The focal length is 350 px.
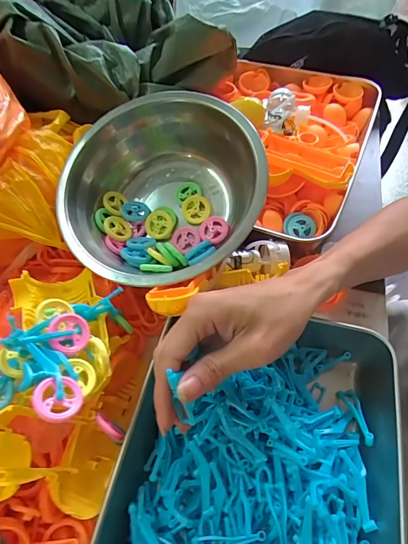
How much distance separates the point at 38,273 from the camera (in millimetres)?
379

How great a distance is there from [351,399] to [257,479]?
112 millimetres

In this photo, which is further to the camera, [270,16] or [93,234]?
[270,16]

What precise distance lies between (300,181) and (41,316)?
29.9cm

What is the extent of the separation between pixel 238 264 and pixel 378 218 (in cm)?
14.7

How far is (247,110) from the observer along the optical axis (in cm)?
40.8

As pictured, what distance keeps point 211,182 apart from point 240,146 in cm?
5.7

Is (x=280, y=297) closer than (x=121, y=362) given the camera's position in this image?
Yes

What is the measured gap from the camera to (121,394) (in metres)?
0.322

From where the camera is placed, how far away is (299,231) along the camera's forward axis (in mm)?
376

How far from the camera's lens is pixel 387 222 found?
13.23 inches

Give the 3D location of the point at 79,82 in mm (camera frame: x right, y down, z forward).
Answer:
(-141, -214, 394)

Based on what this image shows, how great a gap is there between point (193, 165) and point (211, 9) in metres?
0.414

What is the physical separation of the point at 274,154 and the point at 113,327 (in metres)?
0.254

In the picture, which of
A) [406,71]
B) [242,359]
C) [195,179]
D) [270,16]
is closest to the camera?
[242,359]

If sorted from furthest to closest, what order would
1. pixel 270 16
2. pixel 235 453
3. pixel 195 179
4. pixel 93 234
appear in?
pixel 270 16, pixel 195 179, pixel 93 234, pixel 235 453

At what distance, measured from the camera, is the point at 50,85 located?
406 mm

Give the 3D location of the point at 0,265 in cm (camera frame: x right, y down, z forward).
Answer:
(-20.8, -0.7, 35.5)

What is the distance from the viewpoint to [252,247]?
0.353 meters

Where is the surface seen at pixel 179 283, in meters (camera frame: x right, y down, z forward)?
(-0.020, 0.010, 0.288)

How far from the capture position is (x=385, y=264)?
0.325m

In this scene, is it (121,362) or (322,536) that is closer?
(322,536)

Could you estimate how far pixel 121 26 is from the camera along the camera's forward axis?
426 mm
